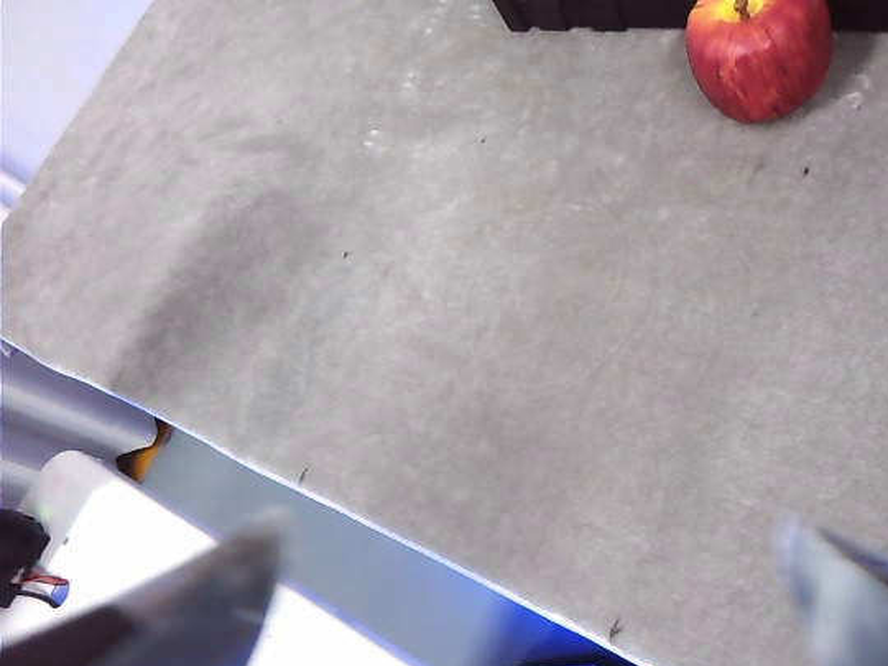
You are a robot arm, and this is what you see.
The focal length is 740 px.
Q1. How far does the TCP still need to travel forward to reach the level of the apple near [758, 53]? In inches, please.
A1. 10.6 inches

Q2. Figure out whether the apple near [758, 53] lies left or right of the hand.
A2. Right

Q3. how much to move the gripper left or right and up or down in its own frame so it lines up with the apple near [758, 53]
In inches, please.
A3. Right 4.1 inches, then up 3.7 inches

